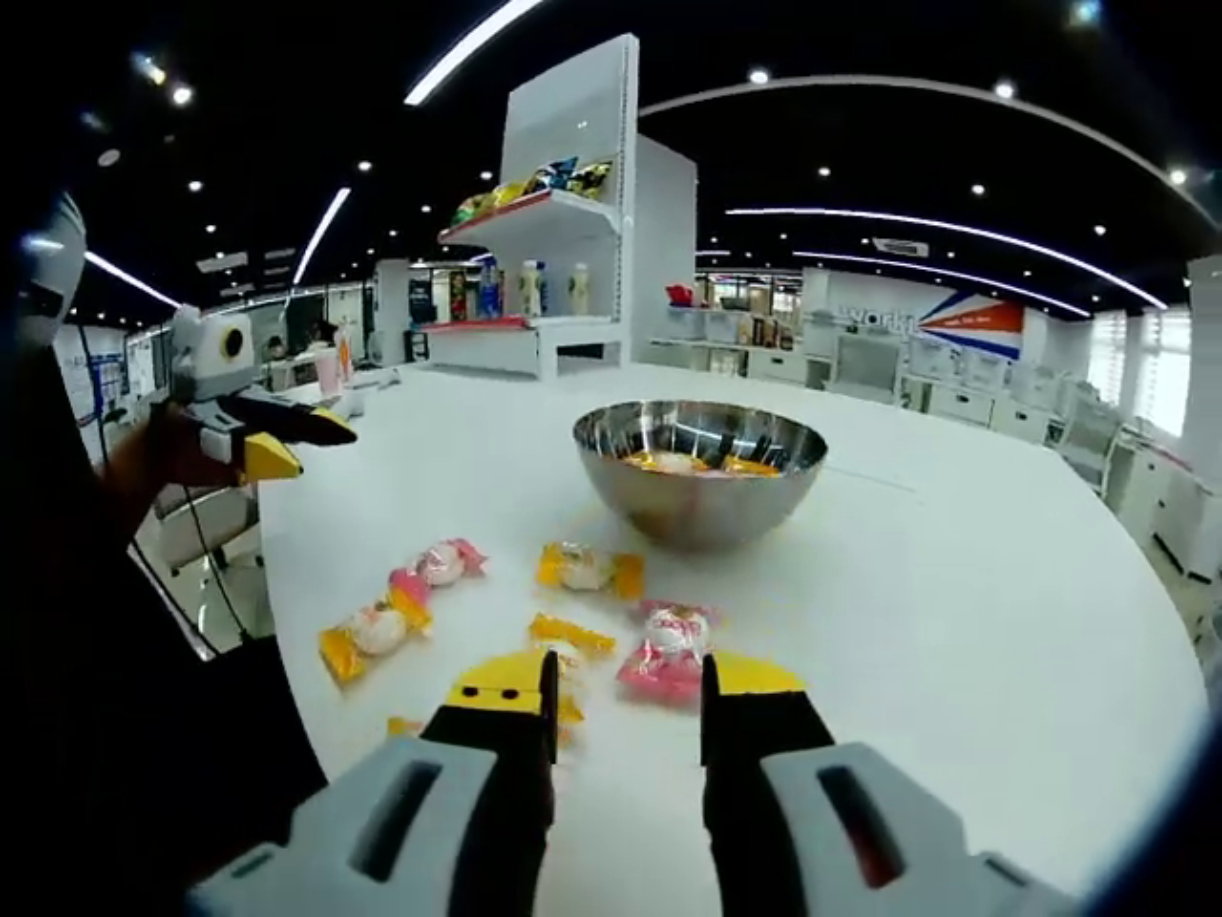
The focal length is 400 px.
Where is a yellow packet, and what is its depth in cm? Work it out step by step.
Position in the image: (569, 564)
Endpoints: (540, 561), (642, 579)
Size in pixels = √((642 − 540)² + (579 − 561)²) = 104 px
Actual size ≈ 7.1 cm
Depth = focal length × actual size / size in pixels = 400 × 7.1 / 104 = 27.3 cm
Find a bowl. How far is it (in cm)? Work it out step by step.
Position in the image: (680, 511)
Endpoints: (589, 475), (816, 475)
Size in pixels = 816 − 589 = 227 px
Actual size ≈ 15.1 cm
Depth = focal length × actual size / size in pixels = 400 × 15.1 / 227 = 26.6 cm
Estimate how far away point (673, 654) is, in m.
0.190
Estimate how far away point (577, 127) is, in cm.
109.8
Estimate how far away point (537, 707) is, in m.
0.067
